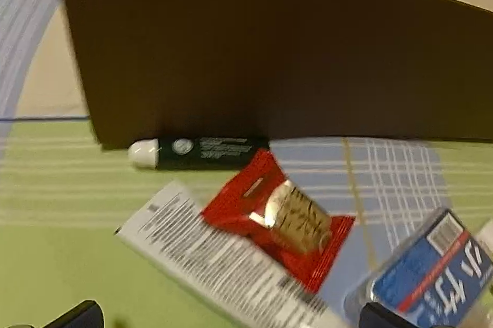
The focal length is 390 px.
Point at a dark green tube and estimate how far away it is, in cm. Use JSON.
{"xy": [201, 149], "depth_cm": 21.9}
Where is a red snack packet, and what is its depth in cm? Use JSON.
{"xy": [281, 217], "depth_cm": 18.6}
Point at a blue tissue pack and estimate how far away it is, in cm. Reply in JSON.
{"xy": [433, 274], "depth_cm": 18.0}
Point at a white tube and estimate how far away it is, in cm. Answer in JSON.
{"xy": [239, 280], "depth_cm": 17.8}
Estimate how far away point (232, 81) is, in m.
0.18
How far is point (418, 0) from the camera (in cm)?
14.2
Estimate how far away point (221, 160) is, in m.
0.22
